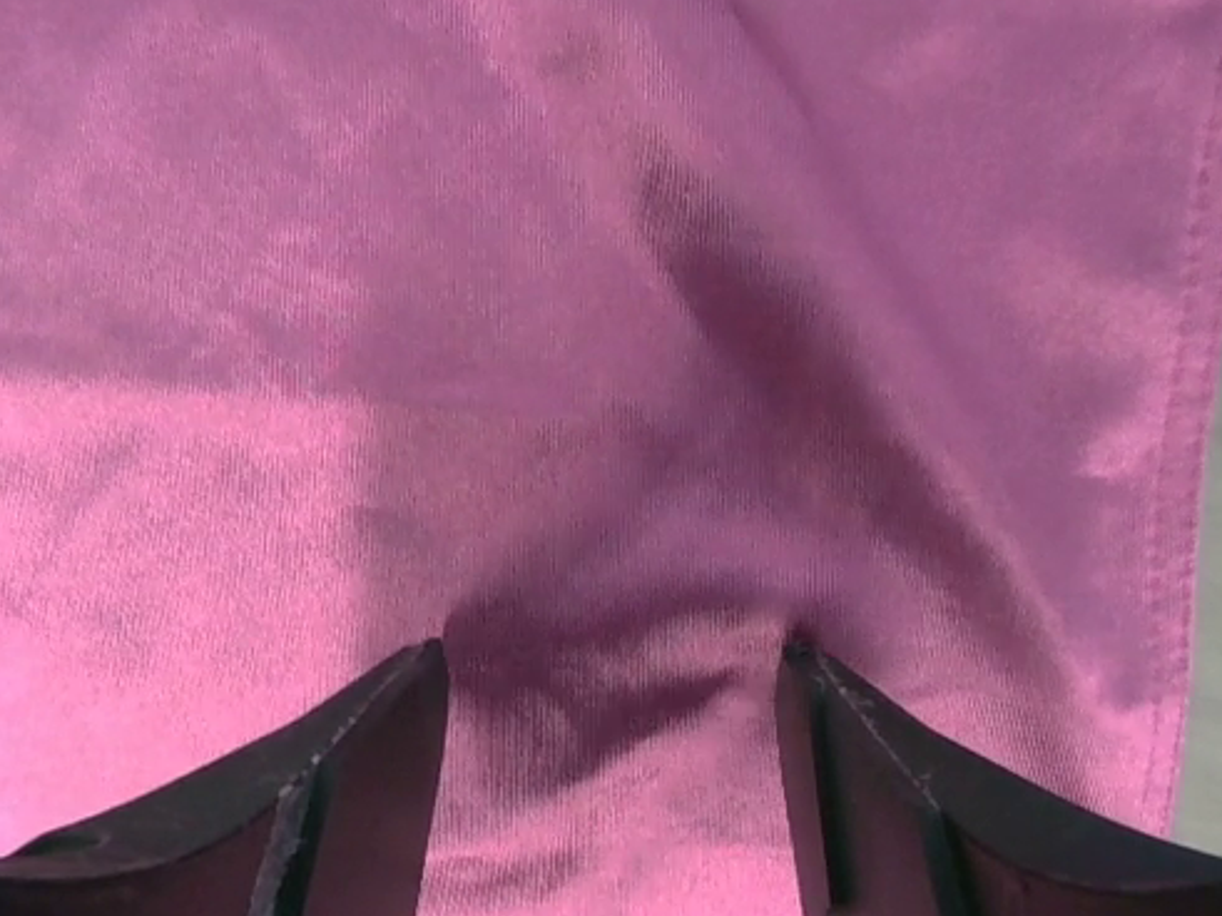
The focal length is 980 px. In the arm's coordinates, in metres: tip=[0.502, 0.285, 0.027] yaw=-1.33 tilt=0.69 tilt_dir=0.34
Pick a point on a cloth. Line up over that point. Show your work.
Cloth: at (603, 322)
Where the gripper would land: (614, 667)
Offset right in the picture: about -0.002 m
Offset up in the picture: about 0.053 m
Picture right, in the arm's axes = (cos(yaw), sin(yaw)) = (cos(-1.33), sin(-1.33)) = (0.238, -0.971)
Picture up, in the arm's axes = (-sin(yaw), cos(yaw)) = (0.971, 0.238)
Move = offset right * picture right + offset up * picture up = -0.002 * (0.238, -0.971) + 0.053 * (0.971, 0.238) = (0.051, 0.015) m
New position = tip + move = (0.502, 0.285) + (0.051, 0.015) = (0.553, 0.300) m
Distance to move = sqrt(0.051^2 + 0.015^2) = 0.053 m
Already lined up (within 0.02 m)? 0.053 >= 0.02, so no
